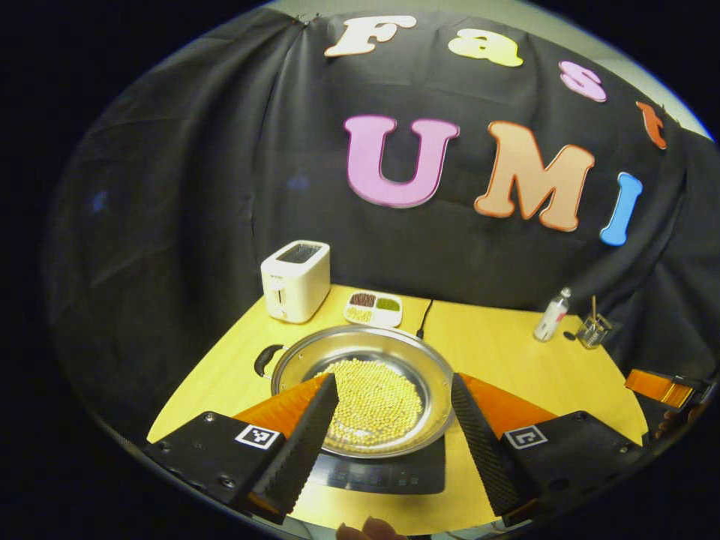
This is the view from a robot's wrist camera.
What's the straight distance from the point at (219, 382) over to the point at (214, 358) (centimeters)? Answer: Roughly 7.8 cm.
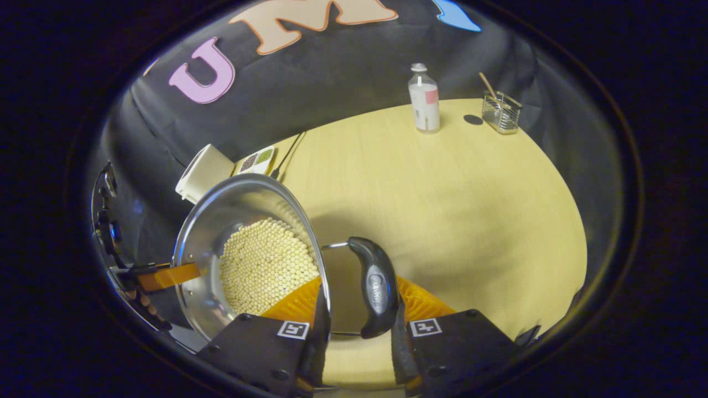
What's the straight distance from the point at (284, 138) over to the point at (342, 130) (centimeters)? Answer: Roughly 22.5 cm.
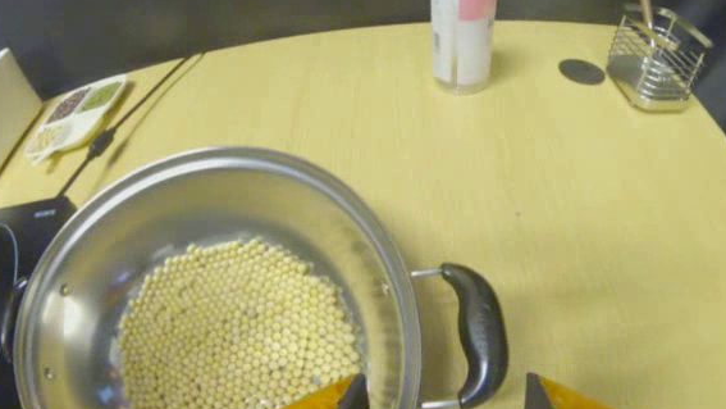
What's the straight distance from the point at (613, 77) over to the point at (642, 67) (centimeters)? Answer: Roughly 5.8 cm.
